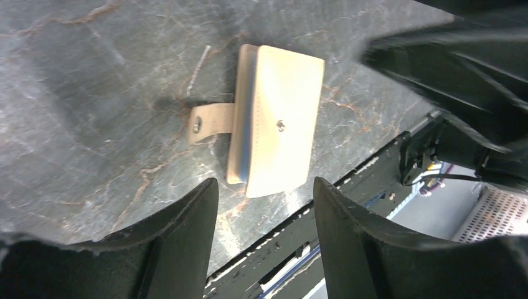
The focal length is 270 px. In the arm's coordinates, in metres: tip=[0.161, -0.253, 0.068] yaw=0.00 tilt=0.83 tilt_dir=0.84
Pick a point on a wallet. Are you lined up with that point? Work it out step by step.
Wallet: pixel (268, 119)
Where the gripper would land if lowered vertically: (214, 155)
Offset right in the picture: about 0.030 m
Offset up in the picture: about 0.027 m
Picture right, in the arm's axes = (cos(yaw), sin(yaw)) = (cos(0.00), sin(0.00)) = (1.000, 0.000)
Picture up, in the arm's axes = (-sin(yaw), cos(yaw)) = (0.000, 1.000)
Move = offset right * picture right + offset up * picture up = 0.030 * (1.000, 0.000) + 0.027 * (0.000, 1.000) = (0.030, 0.027) m
Goal = tip + move = (0.161, -0.253) + (0.030, 0.027) = (0.191, -0.226) m
Distance to move = sqrt(0.030^2 + 0.027^2) = 0.040 m
Lined up (within 0.02 m)? 0.040 >= 0.02, so no
